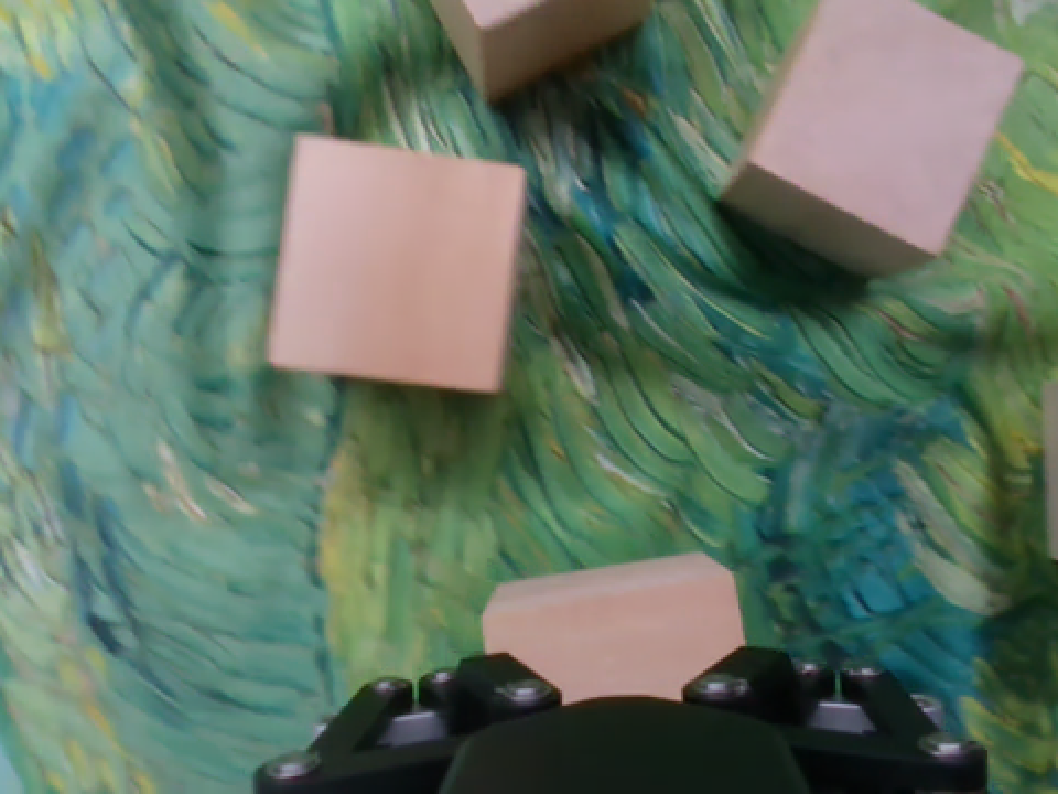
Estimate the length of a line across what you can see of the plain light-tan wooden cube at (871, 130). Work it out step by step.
True size ≈ 5.8 cm
Endpoints: (777, 86), (972, 178)
Apparent size = √((972 − 777)² + (178 − 86)²) = 216 px
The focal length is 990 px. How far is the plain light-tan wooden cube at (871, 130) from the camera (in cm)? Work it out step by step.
Distance = focal length × true size ÷ apparent size = 990 × 5.8 ÷ 216 = 26.6 cm
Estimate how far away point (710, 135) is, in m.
0.321
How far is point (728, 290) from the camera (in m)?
0.306
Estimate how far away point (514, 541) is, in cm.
31.4
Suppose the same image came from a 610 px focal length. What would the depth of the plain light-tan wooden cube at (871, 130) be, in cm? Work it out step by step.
Distance = focal length × true size ÷ apparent size = 610 × 5.8 ÷ 216 = 16.4 cm
